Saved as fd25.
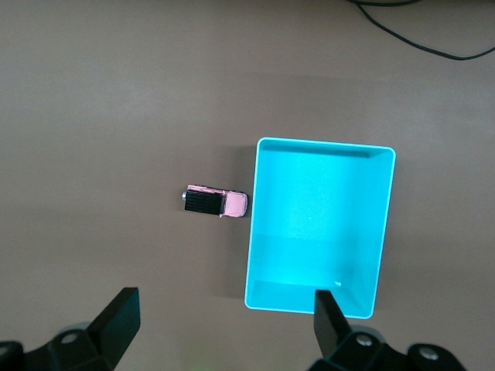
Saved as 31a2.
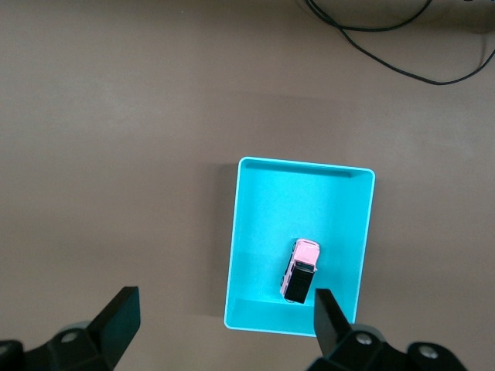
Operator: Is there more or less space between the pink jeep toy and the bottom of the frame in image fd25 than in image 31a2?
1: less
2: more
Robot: 2
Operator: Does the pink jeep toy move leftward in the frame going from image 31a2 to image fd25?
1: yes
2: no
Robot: 1
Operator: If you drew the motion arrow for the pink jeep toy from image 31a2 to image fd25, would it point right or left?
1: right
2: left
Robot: 2
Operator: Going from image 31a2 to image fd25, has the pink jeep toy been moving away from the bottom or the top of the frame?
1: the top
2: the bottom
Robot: 2
